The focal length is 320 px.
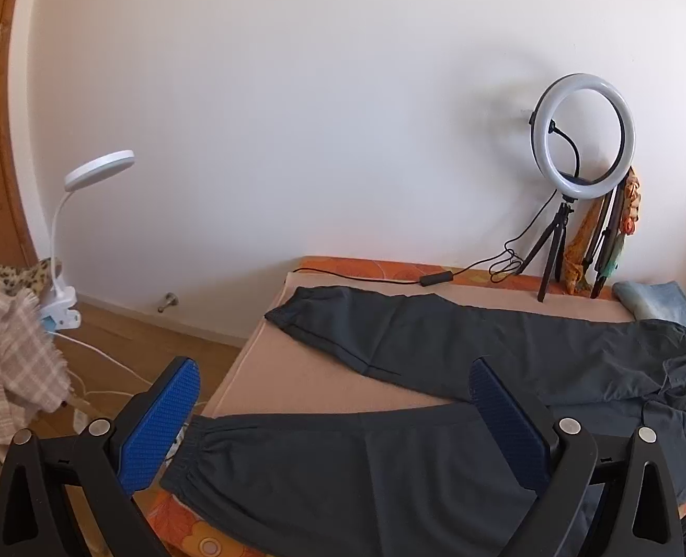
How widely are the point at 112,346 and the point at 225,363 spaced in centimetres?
42.3

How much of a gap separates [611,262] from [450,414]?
1.586 ft

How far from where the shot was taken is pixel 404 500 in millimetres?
248

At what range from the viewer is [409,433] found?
1.043 feet

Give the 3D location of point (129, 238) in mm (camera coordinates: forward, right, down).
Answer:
(796, -632, -114)

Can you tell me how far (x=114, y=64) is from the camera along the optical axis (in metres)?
0.52

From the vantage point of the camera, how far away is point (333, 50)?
478 millimetres

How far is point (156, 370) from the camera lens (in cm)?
79.0

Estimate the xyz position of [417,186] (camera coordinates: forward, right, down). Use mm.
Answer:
(592, 145, -177)

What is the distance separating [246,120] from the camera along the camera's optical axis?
22.70 inches

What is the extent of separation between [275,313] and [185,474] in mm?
284

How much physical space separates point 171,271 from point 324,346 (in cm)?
62.0

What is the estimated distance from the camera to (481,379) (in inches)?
3.76

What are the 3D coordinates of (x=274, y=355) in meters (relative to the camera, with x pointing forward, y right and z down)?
(0.435, -0.095, 0.108)

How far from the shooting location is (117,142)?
2.102ft

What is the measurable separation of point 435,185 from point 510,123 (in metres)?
0.20

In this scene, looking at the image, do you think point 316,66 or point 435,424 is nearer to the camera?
point 435,424

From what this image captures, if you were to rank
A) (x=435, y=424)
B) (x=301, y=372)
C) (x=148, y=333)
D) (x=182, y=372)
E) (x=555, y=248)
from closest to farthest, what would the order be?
(x=182, y=372), (x=435, y=424), (x=301, y=372), (x=555, y=248), (x=148, y=333)

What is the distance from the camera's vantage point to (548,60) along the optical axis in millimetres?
399

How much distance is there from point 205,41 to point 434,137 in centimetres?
51.2

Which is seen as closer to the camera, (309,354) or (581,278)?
(309,354)

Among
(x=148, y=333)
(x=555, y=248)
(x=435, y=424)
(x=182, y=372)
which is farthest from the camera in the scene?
(x=148, y=333)
